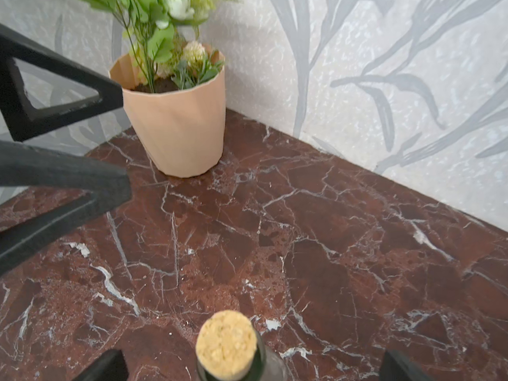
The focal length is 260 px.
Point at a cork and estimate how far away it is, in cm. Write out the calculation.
Pixel: (226, 339)
Edges: (198, 335), (254, 354)
Apparent span = √((254 − 198)² + (354 − 335)²) = 59 px
Physical span ≈ 2.2 cm
Depth = focal length × physical span / apparent span = 260 × 2.2 / 59 = 9.7 cm
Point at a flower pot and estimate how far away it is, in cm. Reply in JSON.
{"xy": [177, 120], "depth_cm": 43.2}
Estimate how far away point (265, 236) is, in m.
0.464
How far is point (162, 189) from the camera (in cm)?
53.6
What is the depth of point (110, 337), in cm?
36.7
